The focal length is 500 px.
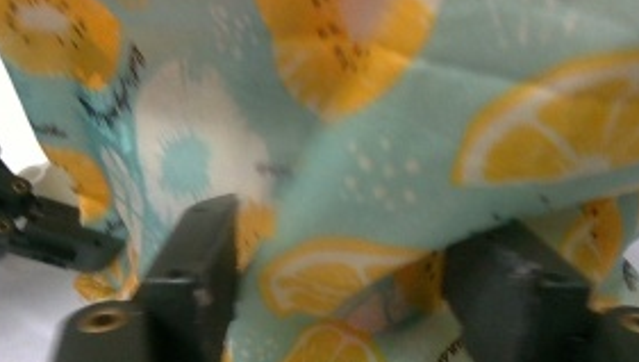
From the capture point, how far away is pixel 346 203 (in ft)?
0.279

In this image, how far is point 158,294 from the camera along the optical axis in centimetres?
7.0

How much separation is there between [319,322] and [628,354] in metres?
0.059

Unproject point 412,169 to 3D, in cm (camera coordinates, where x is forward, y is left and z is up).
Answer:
(8.1, -1.5, 0.2)

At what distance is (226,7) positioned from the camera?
9.3cm

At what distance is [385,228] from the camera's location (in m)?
0.085

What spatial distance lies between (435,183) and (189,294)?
4.2 centimetres

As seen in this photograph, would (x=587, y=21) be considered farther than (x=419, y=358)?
No

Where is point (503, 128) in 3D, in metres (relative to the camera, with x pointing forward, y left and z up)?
(0.075, -0.027, 0.008)

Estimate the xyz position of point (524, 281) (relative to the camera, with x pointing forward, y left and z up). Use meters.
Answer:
(0.072, -0.029, -0.014)

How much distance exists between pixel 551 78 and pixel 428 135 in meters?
0.018

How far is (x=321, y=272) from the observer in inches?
3.61

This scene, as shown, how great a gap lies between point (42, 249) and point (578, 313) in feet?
0.674

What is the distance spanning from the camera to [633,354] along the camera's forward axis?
62 millimetres

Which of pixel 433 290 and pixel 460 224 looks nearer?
pixel 460 224

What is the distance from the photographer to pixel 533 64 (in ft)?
0.234

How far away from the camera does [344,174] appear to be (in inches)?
3.29

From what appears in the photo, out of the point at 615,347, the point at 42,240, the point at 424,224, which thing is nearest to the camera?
the point at 615,347

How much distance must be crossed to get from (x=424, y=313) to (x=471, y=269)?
34 millimetres

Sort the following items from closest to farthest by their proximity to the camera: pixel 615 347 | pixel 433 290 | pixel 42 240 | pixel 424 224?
pixel 615 347, pixel 424 224, pixel 433 290, pixel 42 240

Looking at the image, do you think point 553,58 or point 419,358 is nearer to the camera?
point 553,58

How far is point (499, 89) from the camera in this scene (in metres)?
0.074

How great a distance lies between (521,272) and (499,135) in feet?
0.067
